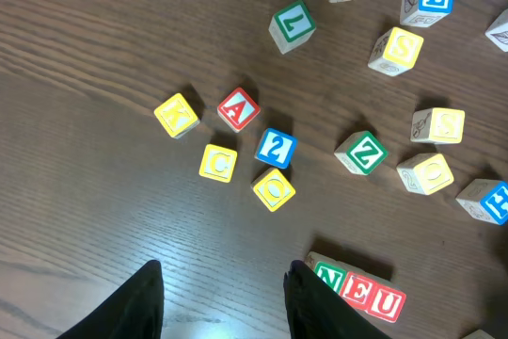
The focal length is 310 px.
Suppose the frame were flipped horizontally; would the green-edged cube @ (362, 152) then be leftward of the yellow-faced cube @ (272, 187)?
Answer: yes
If the yellow-faced cube @ (272, 187) stays put and the green-edged cube @ (362, 152) is nudged so they touch, which way is the green-edged cube @ (362, 152) nudged, right or left, as the camera sees it?
Answer: left
